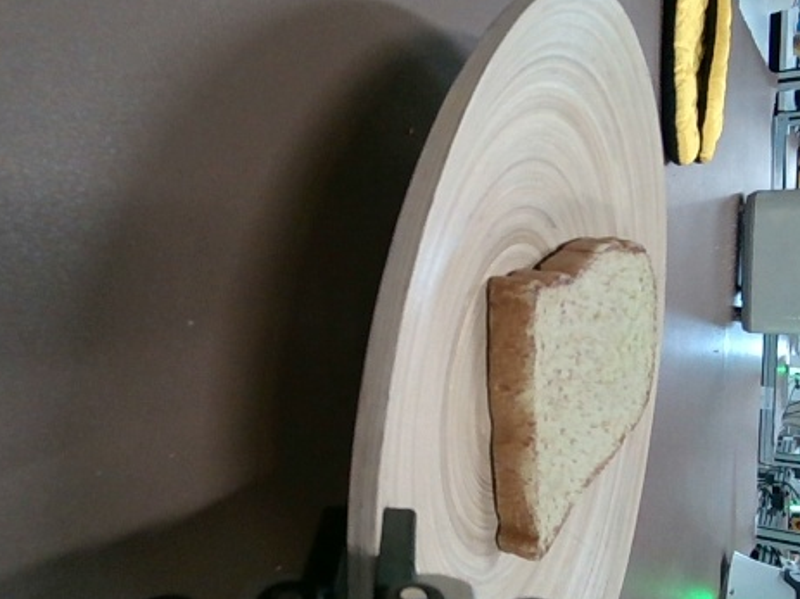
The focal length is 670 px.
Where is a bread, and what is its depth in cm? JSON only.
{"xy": [572, 337], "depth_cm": 26.5}
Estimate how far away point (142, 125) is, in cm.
14.4
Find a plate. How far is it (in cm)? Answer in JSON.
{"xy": [543, 156], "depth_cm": 25.2}
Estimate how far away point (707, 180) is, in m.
0.82
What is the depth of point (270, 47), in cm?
17.6
